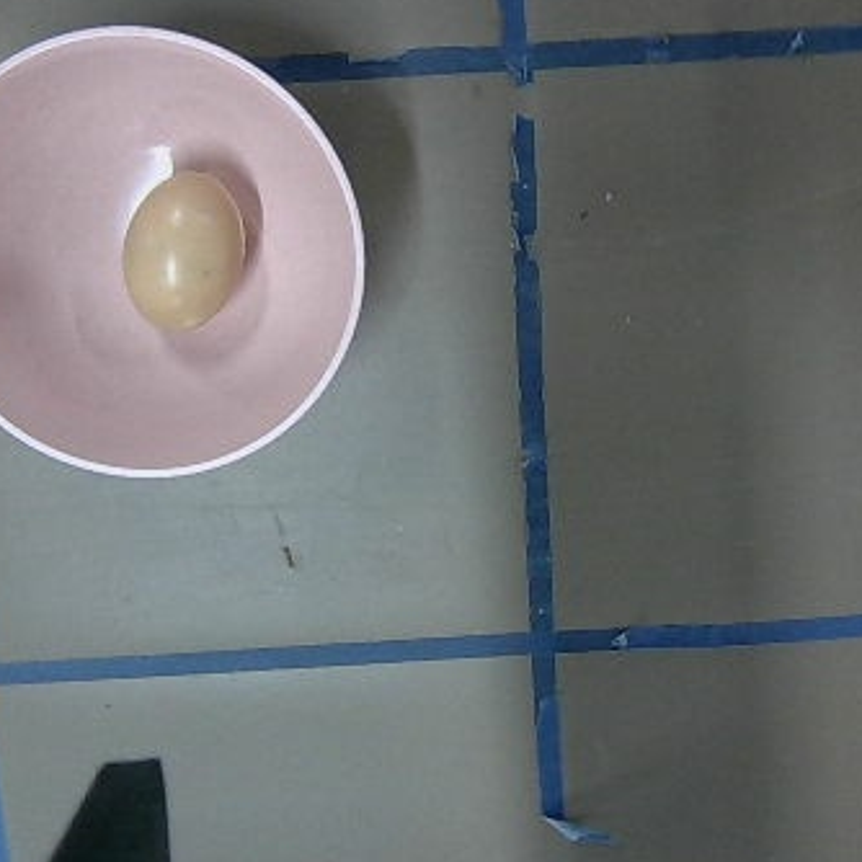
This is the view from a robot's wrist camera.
Suppose a toy car drives from the pink bowl at 37,174 straight to the photo's left side. Does it have to cross the middle of the photo?
=> No.
If you stood in front of the camera looking at it, would the pink bowl at 37,174 be on your left?
=> No.
Drag the egg at 184,238 horizontally toward the nearest side edge of the frame. Which of its sides is at the front, left or right?
=> Left.
